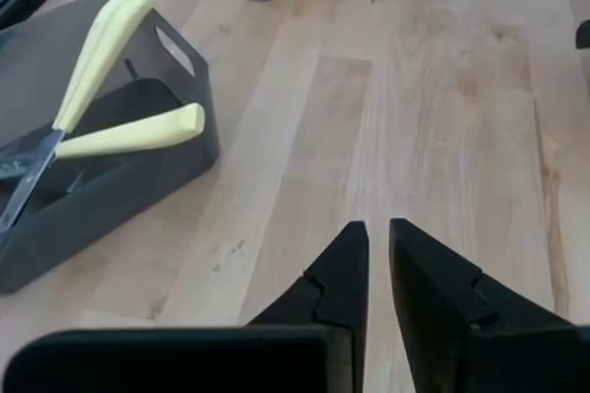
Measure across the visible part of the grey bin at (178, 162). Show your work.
Real size ≈ 15.7 cm
Edge pixels: (3, 32), (87, 245)
Size in pixels = √((87 - 3)² + (245 - 32)²) = 229 px
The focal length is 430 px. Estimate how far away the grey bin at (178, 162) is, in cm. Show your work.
Distance = focal length × real size / size in pixels = 430 × 15.7 / 229 = 29.5 cm
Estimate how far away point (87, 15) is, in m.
0.309
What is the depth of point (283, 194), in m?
0.305
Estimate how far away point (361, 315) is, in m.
0.066
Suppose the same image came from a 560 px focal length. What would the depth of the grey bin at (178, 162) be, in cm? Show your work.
Distance = focal length × real size / size in pixels = 560 × 15.7 / 229 = 38.4 cm
